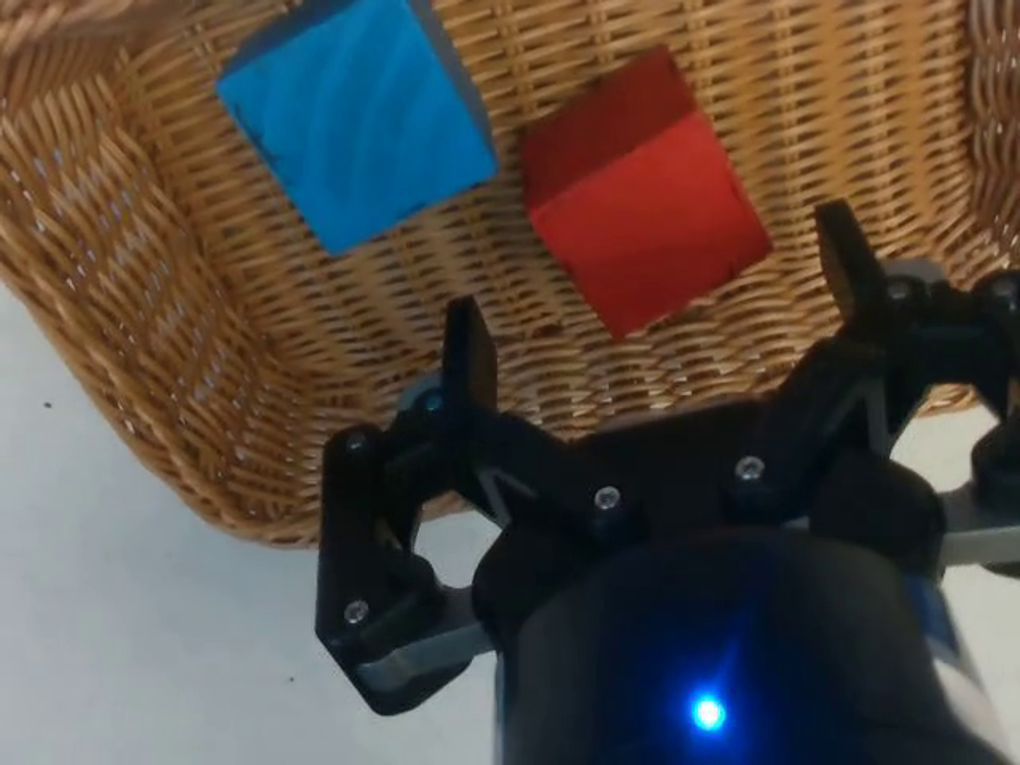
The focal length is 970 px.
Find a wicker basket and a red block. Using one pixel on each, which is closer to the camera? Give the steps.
Wicker basket: at (144, 319), depth ~ 28.6 cm
Red block: at (644, 195), depth ~ 24.6 cm
Compare the depths: 24.6 < 28.6
Closer: red block
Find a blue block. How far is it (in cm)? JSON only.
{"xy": [356, 117], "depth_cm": 23.6}
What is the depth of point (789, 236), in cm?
31.5
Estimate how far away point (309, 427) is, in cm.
33.9
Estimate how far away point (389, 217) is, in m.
0.249
